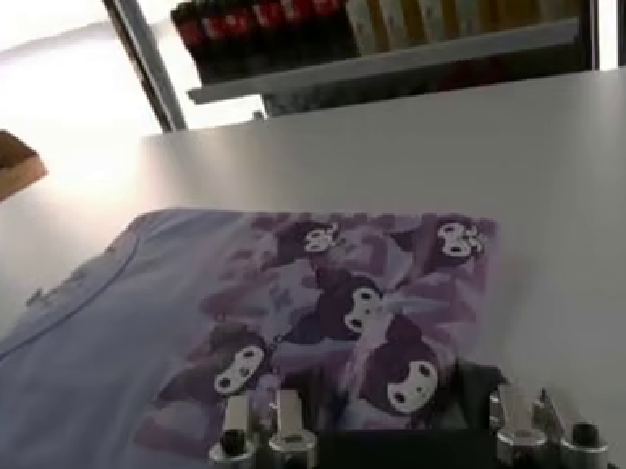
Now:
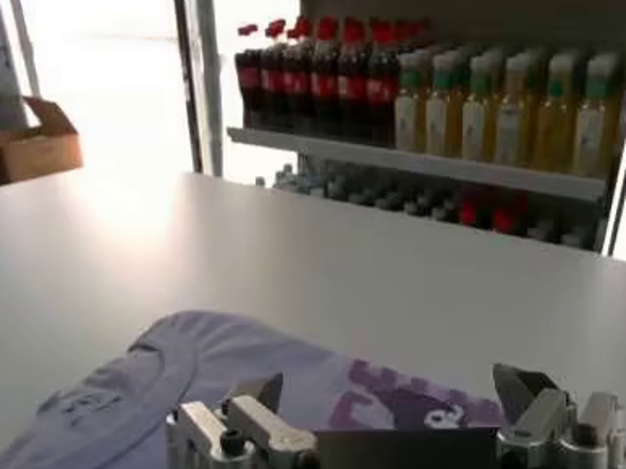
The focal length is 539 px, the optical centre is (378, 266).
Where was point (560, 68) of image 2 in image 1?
out of view
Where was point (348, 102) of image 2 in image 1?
[298, 24]
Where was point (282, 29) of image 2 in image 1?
out of view
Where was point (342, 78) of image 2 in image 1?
[285, 0]
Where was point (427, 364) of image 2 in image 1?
[482, 204]
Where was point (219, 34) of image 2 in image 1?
[140, 4]
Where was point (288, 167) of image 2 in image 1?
[258, 114]
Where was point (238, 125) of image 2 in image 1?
[196, 85]
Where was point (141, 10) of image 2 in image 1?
[53, 5]
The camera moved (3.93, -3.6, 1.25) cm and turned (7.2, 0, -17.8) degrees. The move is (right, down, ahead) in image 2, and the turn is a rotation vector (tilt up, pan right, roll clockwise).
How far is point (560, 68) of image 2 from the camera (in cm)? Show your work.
Same point in image 1: out of view, so can't triangulate
Depth ≈ 94.6 cm
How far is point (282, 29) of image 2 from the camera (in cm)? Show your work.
Same point in image 1: out of view, so can't triangulate
Depth ≈ 122.6 cm
